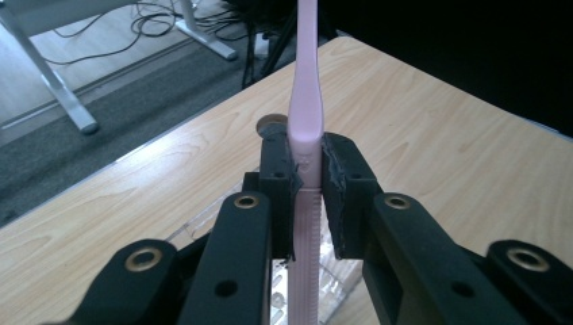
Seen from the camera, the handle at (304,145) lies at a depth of 9.2cm.
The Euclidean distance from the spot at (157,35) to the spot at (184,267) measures 186.4cm.
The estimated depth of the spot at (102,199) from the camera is 30.0cm.
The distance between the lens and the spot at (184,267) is 6.8cm.
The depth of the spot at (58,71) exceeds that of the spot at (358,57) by 94.1cm.
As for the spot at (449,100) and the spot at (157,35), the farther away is the spot at (157,35).
